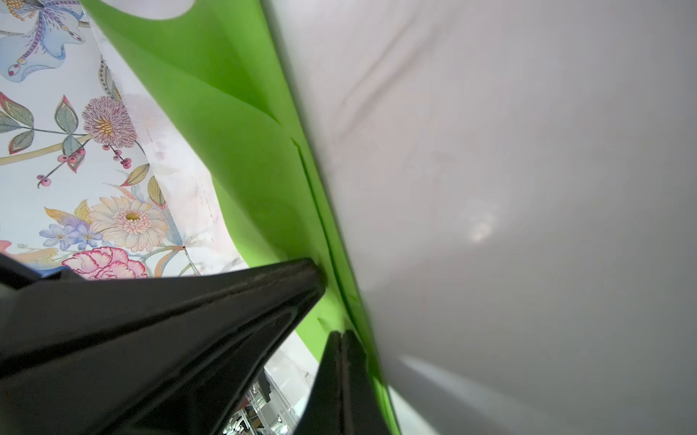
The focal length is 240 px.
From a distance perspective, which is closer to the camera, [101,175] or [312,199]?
[312,199]

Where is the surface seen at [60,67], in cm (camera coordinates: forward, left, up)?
(42.0, 48.6, 22.5)

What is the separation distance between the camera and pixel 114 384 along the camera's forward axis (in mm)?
53

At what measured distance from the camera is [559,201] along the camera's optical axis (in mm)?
34

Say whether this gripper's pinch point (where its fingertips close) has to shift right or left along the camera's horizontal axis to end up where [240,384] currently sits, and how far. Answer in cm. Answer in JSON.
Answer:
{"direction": "left", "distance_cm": 3.3}

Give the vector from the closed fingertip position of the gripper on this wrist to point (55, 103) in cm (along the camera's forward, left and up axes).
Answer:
(33.0, 49.8, 21.9)

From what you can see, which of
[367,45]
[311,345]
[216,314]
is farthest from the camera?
[311,345]

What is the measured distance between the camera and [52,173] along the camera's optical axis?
1.434 ft

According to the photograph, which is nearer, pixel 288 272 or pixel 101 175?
pixel 288 272

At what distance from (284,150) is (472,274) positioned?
58 millimetres

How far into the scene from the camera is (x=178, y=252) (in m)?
0.595

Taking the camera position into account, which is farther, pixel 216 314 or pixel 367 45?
pixel 216 314

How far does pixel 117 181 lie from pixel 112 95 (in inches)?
6.13

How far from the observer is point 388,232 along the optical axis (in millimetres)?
60

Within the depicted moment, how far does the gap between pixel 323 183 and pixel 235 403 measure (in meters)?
0.079

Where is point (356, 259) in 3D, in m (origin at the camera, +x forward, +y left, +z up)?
(0.075, -0.005, -0.015)

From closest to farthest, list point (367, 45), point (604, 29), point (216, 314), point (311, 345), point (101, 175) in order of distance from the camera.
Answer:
1. point (604, 29)
2. point (367, 45)
3. point (216, 314)
4. point (311, 345)
5. point (101, 175)

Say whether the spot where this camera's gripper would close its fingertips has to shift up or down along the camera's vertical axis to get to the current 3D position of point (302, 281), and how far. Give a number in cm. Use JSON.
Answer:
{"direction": "up", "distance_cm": 2.6}

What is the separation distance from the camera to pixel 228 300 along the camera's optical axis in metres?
0.071

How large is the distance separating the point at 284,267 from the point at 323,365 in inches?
1.23

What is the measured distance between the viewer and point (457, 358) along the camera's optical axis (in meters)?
0.059

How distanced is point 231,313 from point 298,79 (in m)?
0.064

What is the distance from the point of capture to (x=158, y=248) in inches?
22.32

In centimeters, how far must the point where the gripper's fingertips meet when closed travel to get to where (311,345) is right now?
4.0

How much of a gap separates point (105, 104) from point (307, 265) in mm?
612

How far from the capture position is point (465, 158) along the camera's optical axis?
0.041 m
